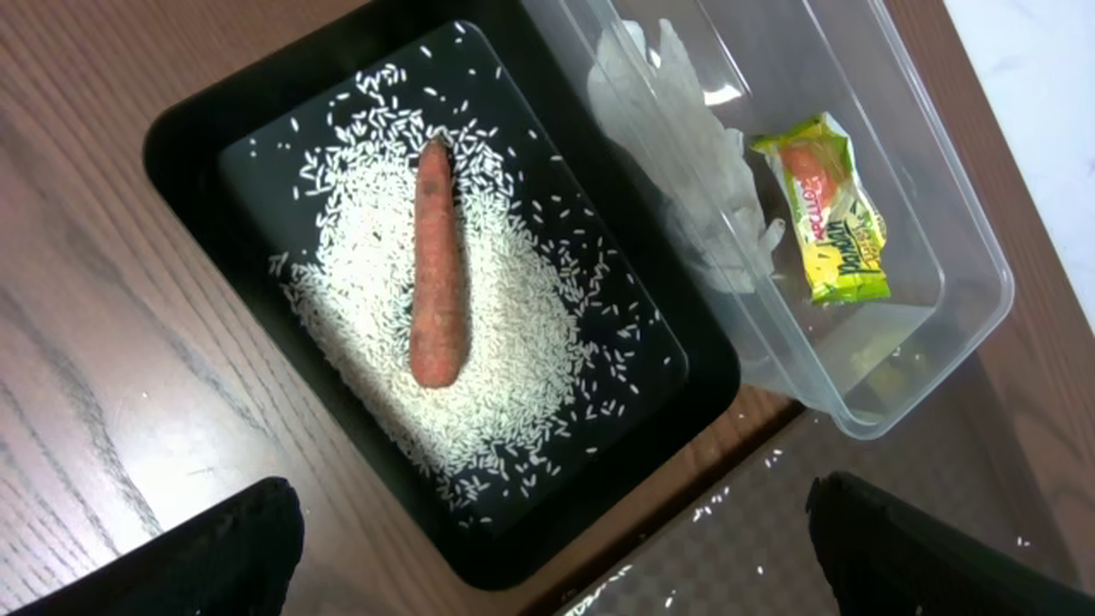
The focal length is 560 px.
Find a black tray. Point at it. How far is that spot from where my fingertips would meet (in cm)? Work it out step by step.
Where the fingertips would meet: at (546, 506), depth ≈ 9.5 cm
Black tray: at (226, 185), depth ≈ 27.1 cm
Ahead = object depth − fingertip depth = 27.1 − 9.5 = 17.6 cm
Right of the fingertips ≈ -15.8 cm
Down from the fingertips ≈ -9.4 cm
Total distance = √(ahead² + right² + down²) = √(17.6² + (-15.8)² + (-9.4)²) = 25.5 cm
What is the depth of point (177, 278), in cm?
26.7
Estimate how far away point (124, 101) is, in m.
0.259
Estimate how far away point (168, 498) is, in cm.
26.9
